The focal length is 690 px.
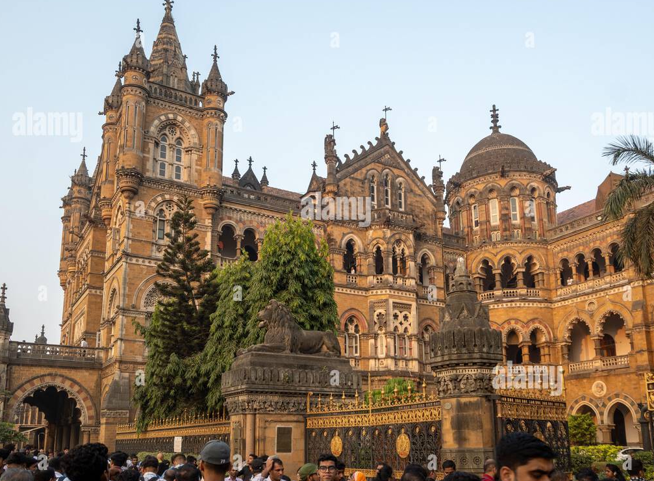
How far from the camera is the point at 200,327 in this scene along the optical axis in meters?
28.4

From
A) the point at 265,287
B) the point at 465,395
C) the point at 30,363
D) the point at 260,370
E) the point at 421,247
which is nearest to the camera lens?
the point at 465,395

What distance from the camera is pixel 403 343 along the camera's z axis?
38891 millimetres

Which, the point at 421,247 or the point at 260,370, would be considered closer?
the point at 260,370

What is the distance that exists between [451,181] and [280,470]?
38.2m

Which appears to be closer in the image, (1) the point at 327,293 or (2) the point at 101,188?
(1) the point at 327,293

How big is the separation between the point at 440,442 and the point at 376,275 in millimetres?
29541

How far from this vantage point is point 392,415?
11.1 meters

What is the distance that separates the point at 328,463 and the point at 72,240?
1869 inches

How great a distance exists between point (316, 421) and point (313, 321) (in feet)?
43.5

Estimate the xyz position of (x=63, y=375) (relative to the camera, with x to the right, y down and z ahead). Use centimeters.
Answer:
(-1307, 668, 3424)

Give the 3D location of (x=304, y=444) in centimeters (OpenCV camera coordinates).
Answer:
(-44, 398, 1346)

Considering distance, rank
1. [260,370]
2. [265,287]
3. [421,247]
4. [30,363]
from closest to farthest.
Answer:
[260,370] < [265,287] < [30,363] < [421,247]

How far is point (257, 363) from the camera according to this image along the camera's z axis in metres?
13.4

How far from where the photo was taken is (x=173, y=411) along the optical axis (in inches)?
1027

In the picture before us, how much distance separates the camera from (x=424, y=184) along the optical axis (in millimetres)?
43733

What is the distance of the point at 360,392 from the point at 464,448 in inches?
239

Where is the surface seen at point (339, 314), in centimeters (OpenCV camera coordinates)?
(68, 407, 3797)

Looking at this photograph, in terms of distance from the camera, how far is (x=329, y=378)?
14.2 meters

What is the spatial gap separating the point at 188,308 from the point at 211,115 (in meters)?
13.5

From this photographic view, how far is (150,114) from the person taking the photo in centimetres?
3696

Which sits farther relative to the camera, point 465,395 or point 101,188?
point 101,188

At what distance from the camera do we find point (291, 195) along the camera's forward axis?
46.6 meters
